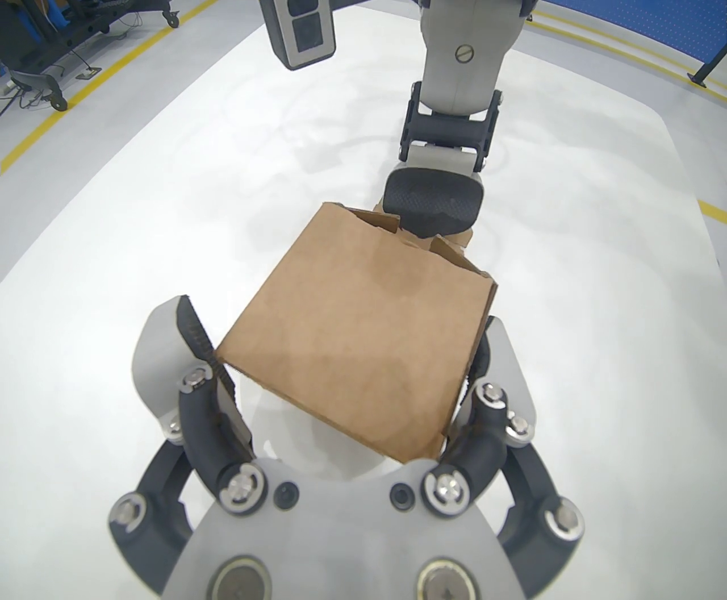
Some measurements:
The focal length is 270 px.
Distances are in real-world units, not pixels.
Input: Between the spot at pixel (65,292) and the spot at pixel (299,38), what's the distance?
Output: I get 0.224m.
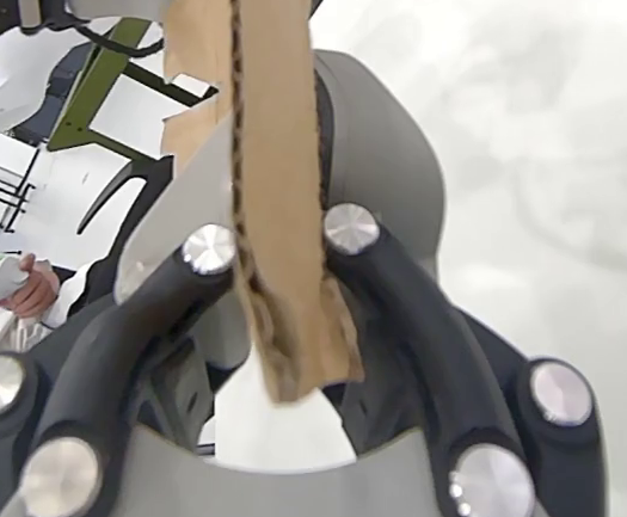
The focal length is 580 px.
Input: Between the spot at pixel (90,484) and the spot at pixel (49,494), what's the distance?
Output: I get 0.004m.
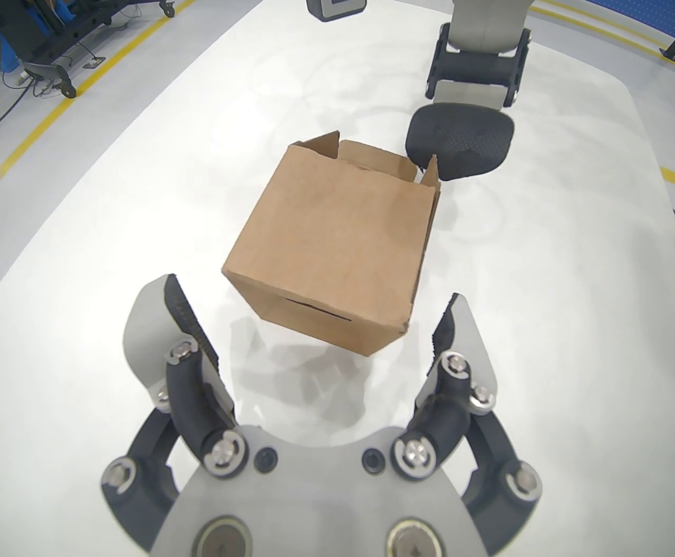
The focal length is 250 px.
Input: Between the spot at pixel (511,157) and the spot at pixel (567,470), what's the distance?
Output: I get 0.277m.
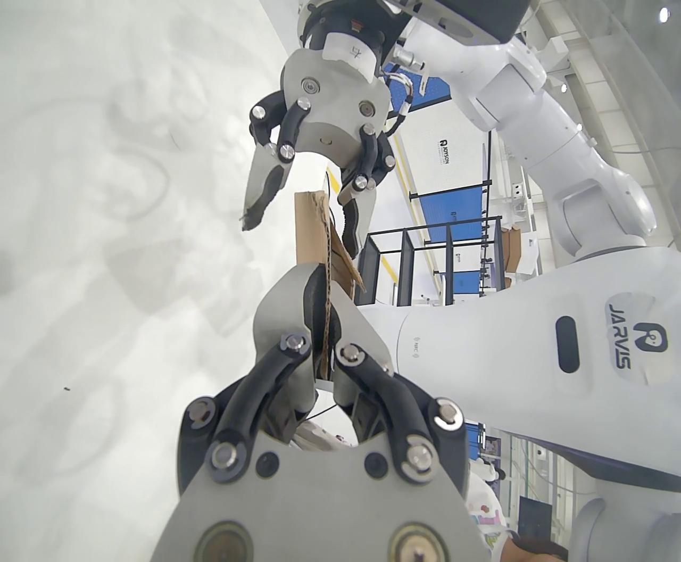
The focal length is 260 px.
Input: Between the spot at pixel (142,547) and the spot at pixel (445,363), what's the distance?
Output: I get 0.462m.
